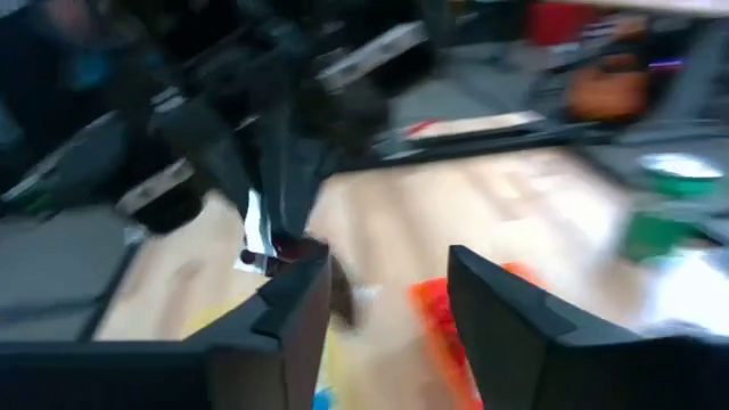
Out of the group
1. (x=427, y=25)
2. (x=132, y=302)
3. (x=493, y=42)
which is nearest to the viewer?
(x=427, y=25)

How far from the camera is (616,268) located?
0.430 m

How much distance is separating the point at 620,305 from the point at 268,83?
418mm

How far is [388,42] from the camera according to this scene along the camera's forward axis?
0.164m

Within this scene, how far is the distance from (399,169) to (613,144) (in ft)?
8.175

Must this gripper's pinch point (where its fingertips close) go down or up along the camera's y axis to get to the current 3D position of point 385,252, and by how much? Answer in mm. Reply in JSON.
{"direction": "down", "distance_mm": 44}

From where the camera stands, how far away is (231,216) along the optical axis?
572 mm

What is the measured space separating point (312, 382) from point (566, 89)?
360.8 cm

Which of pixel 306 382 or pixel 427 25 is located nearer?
pixel 306 382

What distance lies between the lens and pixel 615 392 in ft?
0.152

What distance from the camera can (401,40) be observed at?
16.5cm

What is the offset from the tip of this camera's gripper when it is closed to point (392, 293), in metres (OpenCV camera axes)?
(0.023, 0.083, 0.312)

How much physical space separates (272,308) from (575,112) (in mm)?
3308

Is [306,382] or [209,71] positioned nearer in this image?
[306,382]

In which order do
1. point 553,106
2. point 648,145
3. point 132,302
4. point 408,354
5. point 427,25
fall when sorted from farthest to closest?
point 553,106 > point 648,145 > point 132,302 > point 408,354 > point 427,25

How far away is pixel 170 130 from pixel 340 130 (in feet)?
0.240

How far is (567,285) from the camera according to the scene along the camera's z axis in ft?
1.355

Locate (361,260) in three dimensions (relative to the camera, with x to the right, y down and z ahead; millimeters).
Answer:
(-2, 71, 470)

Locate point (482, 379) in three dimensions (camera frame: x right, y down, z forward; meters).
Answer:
(0.027, 0.040, 0.084)

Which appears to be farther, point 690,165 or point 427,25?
point 690,165

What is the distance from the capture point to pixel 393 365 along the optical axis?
13.62 inches

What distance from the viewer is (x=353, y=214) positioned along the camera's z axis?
555 millimetres

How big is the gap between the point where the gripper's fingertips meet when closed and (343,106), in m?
0.088

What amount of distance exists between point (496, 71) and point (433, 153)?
3.720 metres

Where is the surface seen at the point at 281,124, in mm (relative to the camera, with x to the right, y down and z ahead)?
(-31, -30, 142)

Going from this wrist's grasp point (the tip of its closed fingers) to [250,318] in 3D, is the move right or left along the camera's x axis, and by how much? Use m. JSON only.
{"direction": "left", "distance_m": 0.030}

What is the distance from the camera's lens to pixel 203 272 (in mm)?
467
